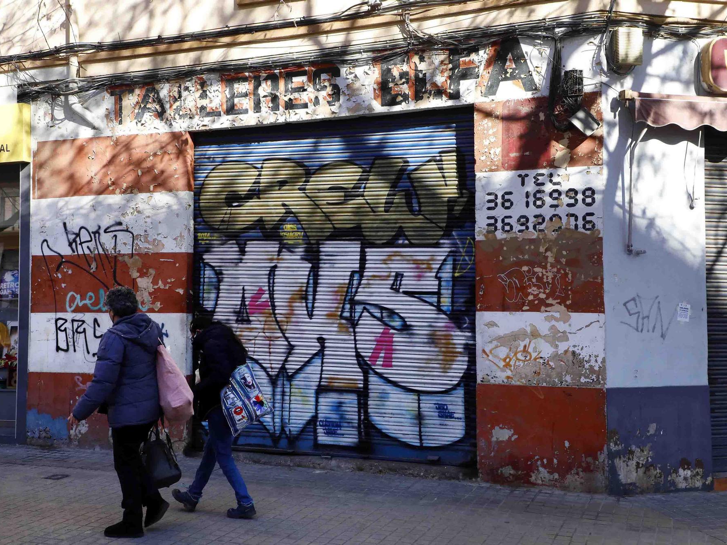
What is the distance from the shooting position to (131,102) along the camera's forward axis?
28.1ft

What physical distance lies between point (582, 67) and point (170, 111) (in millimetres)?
4514

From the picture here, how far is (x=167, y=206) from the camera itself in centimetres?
838

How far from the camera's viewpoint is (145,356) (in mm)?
5510

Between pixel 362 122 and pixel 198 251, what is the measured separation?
238 cm

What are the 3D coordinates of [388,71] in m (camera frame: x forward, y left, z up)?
(7.54, -0.26, 2.05)

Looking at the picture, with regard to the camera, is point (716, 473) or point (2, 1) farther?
point (2, 1)

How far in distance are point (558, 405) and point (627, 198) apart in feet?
6.60

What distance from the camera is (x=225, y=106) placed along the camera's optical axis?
8185 millimetres

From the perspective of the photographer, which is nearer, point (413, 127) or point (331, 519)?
point (331, 519)

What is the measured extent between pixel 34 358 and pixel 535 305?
5895 millimetres

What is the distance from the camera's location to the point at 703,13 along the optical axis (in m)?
6.98

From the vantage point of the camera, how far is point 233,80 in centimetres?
815

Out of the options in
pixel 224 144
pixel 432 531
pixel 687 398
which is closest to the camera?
pixel 432 531

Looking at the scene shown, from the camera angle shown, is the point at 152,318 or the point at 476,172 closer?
the point at 476,172

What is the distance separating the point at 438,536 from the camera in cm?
556

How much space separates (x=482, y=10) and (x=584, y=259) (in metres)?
2.66

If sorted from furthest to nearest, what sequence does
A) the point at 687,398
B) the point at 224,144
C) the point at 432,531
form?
1. the point at 224,144
2. the point at 687,398
3. the point at 432,531

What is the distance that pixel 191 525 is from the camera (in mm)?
5782

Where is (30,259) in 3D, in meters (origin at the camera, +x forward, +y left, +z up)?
(8.94, 4.03, 0.16)

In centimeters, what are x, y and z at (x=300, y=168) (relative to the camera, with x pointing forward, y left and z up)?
(804, 69, 113)

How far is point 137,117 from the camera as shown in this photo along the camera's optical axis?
8541mm

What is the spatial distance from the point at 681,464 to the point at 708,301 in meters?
1.57
